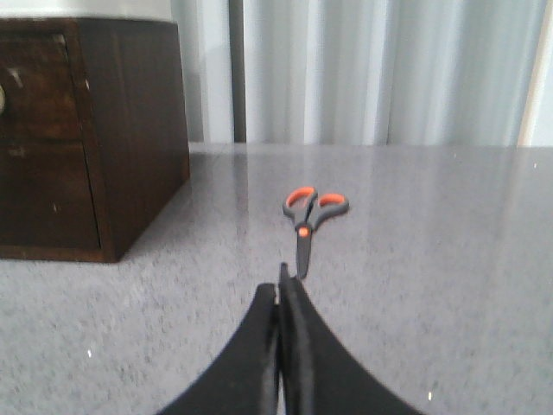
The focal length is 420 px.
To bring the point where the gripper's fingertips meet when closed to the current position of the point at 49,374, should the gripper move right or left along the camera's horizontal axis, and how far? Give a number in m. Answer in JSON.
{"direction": "left", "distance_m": 0.147}

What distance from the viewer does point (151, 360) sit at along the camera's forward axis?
0.937 ft

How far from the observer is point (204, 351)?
29.4 cm

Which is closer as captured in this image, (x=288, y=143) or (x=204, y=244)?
(x=204, y=244)

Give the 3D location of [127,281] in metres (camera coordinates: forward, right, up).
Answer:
(0.373, -0.128, -0.073)

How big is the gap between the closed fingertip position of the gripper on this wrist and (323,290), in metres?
0.25

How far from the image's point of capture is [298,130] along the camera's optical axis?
79.7 cm

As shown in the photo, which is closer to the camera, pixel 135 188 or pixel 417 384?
pixel 417 384

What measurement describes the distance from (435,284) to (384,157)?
1.287 ft

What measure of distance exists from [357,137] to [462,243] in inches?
15.48

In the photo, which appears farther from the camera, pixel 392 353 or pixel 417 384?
pixel 392 353

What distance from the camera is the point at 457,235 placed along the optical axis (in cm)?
45.6

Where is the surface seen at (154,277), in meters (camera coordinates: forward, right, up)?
(0.378, -0.106, -0.071)

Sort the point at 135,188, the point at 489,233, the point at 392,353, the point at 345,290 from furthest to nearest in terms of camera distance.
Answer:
1. the point at 489,233
2. the point at 135,188
3. the point at 345,290
4. the point at 392,353

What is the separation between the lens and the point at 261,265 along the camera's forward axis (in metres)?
0.40

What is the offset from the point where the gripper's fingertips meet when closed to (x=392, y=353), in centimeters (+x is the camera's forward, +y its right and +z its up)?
(17.6, 7.8, -7.4)

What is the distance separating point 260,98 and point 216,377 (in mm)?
733

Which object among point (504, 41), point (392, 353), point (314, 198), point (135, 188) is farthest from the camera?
point (504, 41)

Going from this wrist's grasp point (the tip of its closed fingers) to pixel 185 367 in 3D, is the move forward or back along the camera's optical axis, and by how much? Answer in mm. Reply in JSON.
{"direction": "forward", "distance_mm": 164}

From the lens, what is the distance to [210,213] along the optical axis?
0.51m

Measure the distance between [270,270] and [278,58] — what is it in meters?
0.48

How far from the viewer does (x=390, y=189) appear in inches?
23.00

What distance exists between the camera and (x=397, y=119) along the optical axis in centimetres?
79.1

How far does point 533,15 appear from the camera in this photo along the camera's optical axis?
695 millimetres

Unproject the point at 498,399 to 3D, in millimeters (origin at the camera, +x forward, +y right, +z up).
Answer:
(257, 134, -121)

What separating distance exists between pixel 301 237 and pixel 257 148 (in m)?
0.36

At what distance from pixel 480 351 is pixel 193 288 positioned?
223 mm
